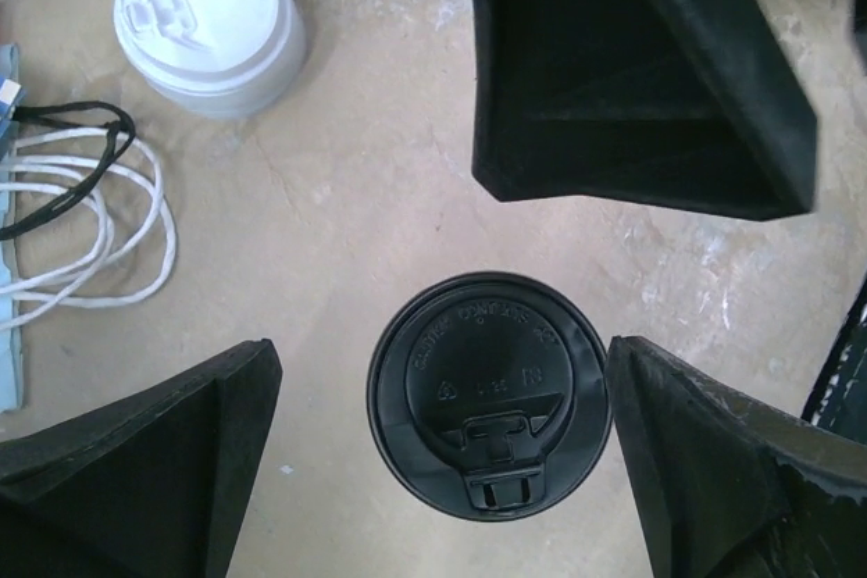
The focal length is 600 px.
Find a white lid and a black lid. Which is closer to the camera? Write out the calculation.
White lid: pixel (199, 4), depth ≈ 30.5 cm
Black lid: pixel (489, 407), depth ≈ 20.7 cm
Depths: 20.7 < 30.5
Closer to the camera: black lid
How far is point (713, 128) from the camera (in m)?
0.10
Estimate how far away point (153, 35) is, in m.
0.29
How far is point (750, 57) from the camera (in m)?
0.08
